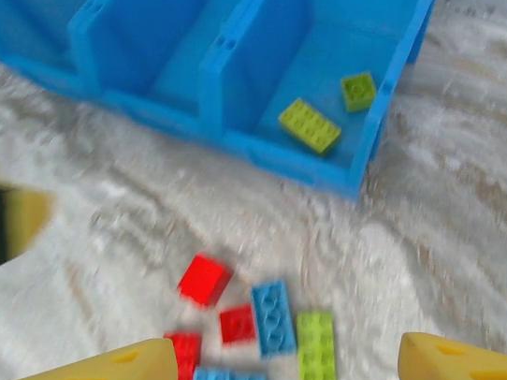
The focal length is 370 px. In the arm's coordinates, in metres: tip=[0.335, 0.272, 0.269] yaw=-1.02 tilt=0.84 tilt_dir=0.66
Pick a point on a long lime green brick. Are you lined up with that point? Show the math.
Long lime green brick: pixel (313, 325)
Where the gripper would land, going straight down: (321, 360)
Offset right in the picture ≈ -0.006 m
Offset up in the picture ≈ 0.029 m
Picture right, in the arm's axes = (cos(yaw), sin(yaw)) = (cos(-1.02), sin(-1.02)) = (0.523, -0.852)
Picture up, in the arm's axes = (-sin(yaw), cos(yaw)) = (0.852, 0.523)
Move = offset right × picture right + offset up × picture up = -0.006 × (0.523, -0.852) + 0.029 × (0.852, 0.523) = (0.022, 0.020) m
Target = tip + move = (0.335, 0.272) + (0.022, 0.020) = (0.357, 0.292) m
Length of the move = √(0.022² + 0.020²) = 0.030 m
Lined up (within 0.02 m)? 0.030 ≥ 0.02, so no
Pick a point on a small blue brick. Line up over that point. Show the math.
Small blue brick: pixel (276, 334)
Where the gripper would land, going straight down: (321, 360)
Offset right in the picture ≈ -0.038 m
Offset up in the picture ≈ 0.021 m
Picture right, in the arm's axes = (cos(yaw), sin(yaw)) = (cos(-1.02), sin(-1.02)) = (0.523, -0.852)
Picture up, in the arm's axes = (-sin(yaw), cos(yaw)) = (0.852, 0.523)
Move = offset right × picture right + offset up × picture up = -0.038 × (0.523, -0.852) + 0.021 × (0.852, 0.523) = (-0.002, 0.043) m
Target = tip + move = (0.335, 0.272) + (-0.002, 0.043) = (0.333, 0.315) m
Length of the move = √((-0.002)² + 0.043²) = 0.043 m
Lined up before moving (within 0.02 m)? 0.043 ≥ 0.02, so no
